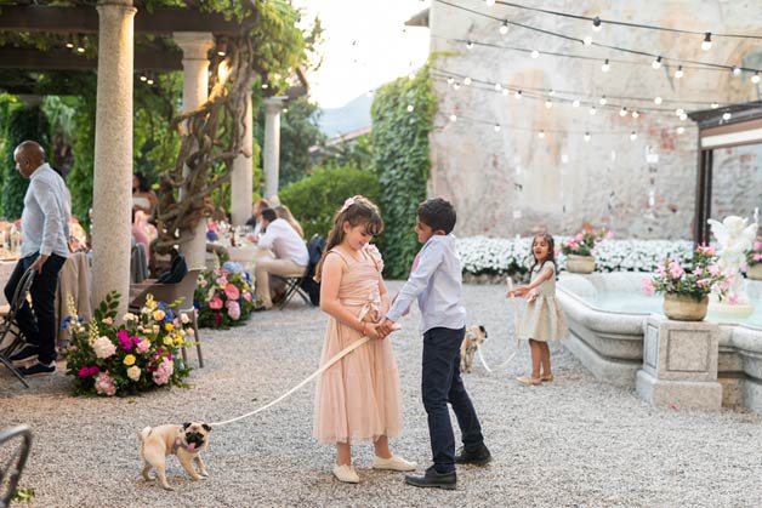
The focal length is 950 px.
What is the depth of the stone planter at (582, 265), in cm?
1097.7
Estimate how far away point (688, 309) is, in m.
6.770
